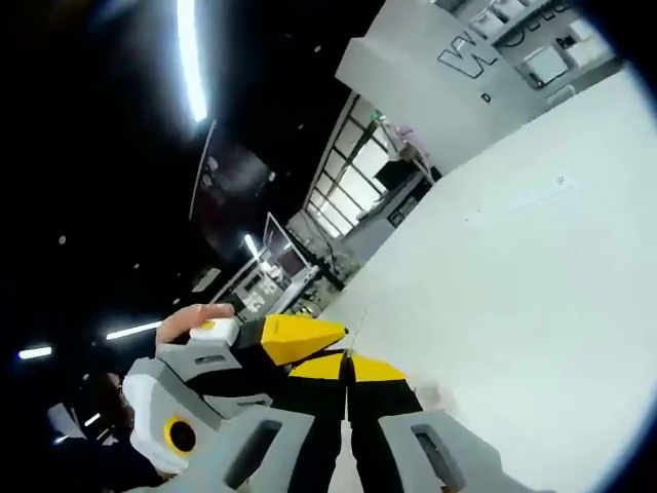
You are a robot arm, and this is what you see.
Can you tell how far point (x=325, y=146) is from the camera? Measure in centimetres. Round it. About 399 cm.
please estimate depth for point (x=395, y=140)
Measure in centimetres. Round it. I'd estimate 232 cm.
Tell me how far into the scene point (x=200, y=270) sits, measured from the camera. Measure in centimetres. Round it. Estimated at 402 cm.
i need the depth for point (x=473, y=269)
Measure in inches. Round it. Somewhere near 11 in.
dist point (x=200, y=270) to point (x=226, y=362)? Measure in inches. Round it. About 194 in.
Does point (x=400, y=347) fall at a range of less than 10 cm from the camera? no
